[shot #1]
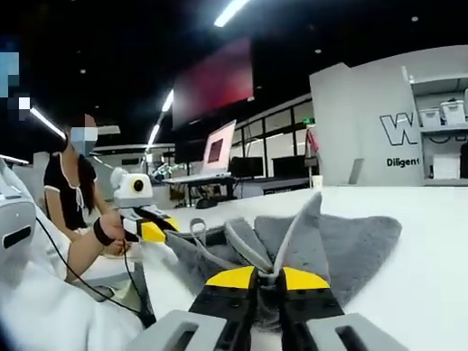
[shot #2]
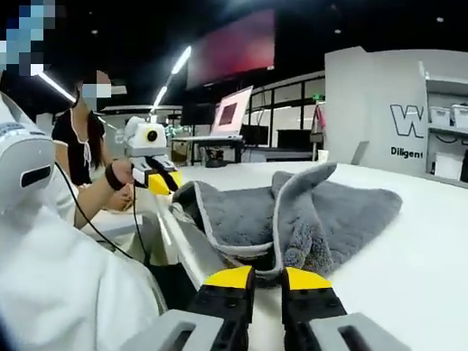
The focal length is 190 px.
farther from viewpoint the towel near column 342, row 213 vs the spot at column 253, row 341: the towel near column 342, row 213
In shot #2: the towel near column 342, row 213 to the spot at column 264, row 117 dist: 16.7 feet
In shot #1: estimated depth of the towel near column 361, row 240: 0.7 feet
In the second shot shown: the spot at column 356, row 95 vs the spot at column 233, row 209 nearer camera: the spot at column 233, row 209
